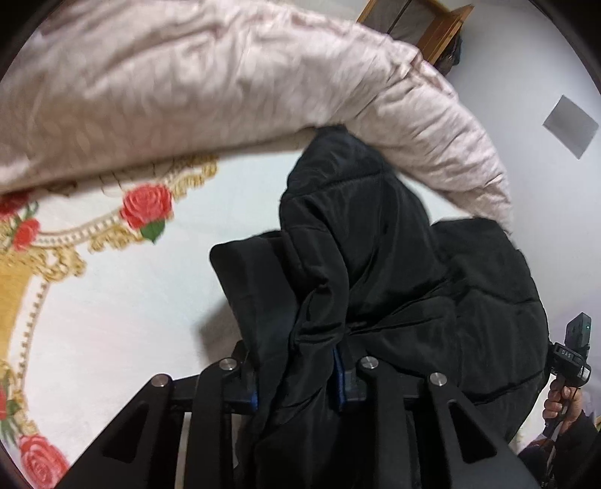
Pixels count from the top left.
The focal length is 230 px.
### Is the rose-print blanket @ (113, 301) nearer than 400 mm to the camera or not? Write 1 for yes and 0 for no.
1

### What is the depth value of pixel (275, 166)? A rough figure will do.
314 mm

### distance from camera to pixel (335, 183)? A rough figure will do.
109 mm

### Camera-to-pixel (243, 107) range? A rough figure will do.
231 mm

### How far is pixel (121, 241) from me, looking through this camera? A rough figure will do.
175 mm

### Estimate, in the real 3D scene, the distance from pixel (287, 253) to the rose-print blanket @ (113, 301). A rough figure will do.
165 mm

### how far away is pixel (243, 107) from pixel (275, 166)
A rough figure will do.
103 mm

